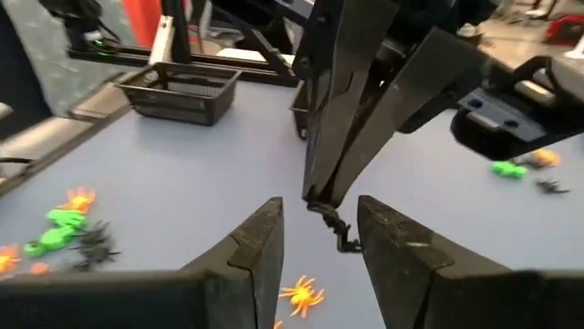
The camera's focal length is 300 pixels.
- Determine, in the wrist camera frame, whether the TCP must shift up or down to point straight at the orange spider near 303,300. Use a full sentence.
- Aiming the end effector at the orange spider near 303,300 requires, in the camera image, a move down.
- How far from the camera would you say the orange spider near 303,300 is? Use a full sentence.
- The orange spider near 303,300 sits 9.2 inches from the camera.
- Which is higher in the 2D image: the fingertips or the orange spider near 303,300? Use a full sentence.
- The fingertips are higher in the 2D image.
